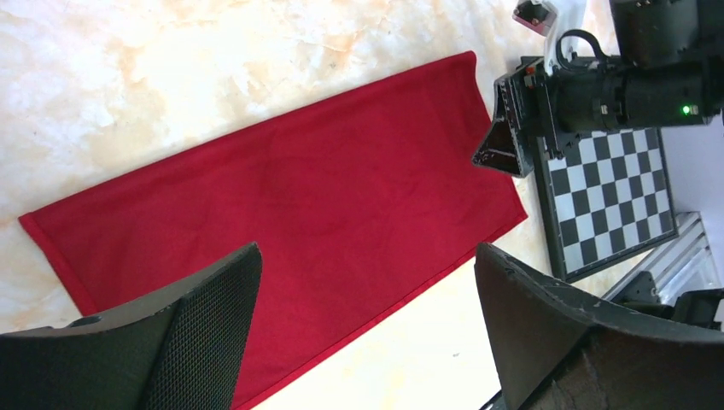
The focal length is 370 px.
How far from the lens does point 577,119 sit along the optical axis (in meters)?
0.334

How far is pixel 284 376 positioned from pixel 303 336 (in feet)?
0.127

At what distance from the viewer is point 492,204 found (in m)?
0.477

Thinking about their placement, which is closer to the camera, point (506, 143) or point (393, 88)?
point (506, 143)

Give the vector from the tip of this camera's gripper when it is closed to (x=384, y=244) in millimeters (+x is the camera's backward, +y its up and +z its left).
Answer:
(-254, -24, -18)

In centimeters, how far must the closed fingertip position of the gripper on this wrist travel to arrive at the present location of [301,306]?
23.3

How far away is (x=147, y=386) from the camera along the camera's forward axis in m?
0.073

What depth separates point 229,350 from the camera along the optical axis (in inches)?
4.51

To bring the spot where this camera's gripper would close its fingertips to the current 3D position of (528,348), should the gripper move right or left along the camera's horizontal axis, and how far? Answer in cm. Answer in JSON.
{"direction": "right", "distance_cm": 4.3}

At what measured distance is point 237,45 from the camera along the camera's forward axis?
349 millimetres

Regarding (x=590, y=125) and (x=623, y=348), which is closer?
(x=623, y=348)

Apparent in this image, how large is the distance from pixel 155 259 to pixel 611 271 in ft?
2.065

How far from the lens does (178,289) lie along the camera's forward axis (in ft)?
0.314

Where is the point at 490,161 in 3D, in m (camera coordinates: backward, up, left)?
(-0.407, 0.049, -0.135)

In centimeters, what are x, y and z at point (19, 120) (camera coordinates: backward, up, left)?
(-27.4, 6.3, 26.2)

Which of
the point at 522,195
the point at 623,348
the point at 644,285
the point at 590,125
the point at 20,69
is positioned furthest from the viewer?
the point at 644,285

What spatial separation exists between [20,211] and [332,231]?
24.7cm

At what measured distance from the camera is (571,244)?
0.512 m

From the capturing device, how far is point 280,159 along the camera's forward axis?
359mm

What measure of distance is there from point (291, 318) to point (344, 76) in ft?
0.837

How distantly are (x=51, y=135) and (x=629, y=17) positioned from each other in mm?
434

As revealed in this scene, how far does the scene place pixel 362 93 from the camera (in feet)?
1.321

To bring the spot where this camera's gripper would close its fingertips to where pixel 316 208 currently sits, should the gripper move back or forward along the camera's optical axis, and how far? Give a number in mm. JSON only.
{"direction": "forward", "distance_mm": 223}

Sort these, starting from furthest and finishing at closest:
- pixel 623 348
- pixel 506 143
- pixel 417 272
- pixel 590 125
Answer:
1. pixel 417 272
2. pixel 506 143
3. pixel 590 125
4. pixel 623 348

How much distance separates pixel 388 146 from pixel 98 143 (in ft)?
0.883

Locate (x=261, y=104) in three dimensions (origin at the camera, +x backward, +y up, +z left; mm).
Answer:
(-355, 97, 103)

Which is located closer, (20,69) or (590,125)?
(20,69)
